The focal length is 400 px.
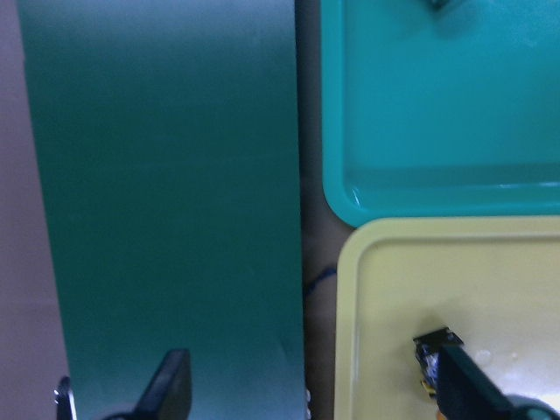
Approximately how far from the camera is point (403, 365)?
343 millimetres

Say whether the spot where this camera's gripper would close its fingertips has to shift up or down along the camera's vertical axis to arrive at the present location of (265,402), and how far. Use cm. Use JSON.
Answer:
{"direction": "down", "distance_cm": 6.9}

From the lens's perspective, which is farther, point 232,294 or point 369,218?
point 369,218

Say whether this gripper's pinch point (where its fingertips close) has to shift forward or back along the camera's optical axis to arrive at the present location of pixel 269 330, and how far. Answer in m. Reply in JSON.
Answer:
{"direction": "forward", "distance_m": 0.097}

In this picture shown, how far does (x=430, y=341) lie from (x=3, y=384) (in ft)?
1.144

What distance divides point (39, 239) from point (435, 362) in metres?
0.318

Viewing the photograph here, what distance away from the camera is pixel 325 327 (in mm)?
336

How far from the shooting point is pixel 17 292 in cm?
31.2

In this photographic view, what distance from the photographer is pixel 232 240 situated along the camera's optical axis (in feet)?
0.799

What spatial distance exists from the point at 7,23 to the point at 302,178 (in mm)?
232

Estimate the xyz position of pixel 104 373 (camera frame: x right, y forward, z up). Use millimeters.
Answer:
(-113, 253, -104)

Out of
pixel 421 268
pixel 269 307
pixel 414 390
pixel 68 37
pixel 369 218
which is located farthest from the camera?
pixel 414 390

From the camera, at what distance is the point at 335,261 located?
1.064ft

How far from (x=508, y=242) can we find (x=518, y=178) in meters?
0.053

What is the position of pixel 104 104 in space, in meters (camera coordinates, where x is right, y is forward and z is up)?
(-0.100, 0.223, 0.057)

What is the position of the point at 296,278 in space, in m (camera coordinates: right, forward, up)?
(0.007, 0.251, -0.044)

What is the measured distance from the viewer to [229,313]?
0.252m

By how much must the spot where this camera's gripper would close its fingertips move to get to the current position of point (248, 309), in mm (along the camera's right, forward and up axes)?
(-34, 93, -4)

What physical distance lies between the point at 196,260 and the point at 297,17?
18.3cm

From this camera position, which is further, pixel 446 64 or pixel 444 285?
pixel 444 285

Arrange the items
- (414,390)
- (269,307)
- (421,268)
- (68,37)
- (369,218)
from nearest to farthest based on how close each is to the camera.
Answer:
(68,37), (269,307), (369,218), (421,268), (414,390)

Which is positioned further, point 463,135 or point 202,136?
point 463,135

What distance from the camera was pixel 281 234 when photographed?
24.5cm

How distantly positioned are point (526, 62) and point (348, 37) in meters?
0.136

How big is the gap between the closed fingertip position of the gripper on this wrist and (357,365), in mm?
202

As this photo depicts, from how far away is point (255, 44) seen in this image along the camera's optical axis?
222 mm

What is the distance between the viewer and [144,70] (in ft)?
0.725
